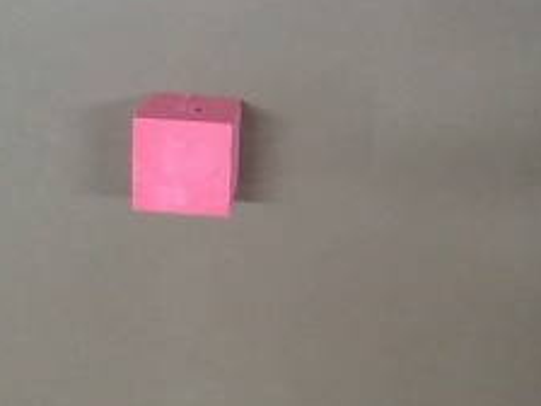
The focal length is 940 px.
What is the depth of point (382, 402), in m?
0.662
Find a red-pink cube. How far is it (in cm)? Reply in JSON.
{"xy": [182, 134], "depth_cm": 55.5}
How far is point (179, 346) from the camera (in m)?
0.656
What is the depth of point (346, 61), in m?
0.602
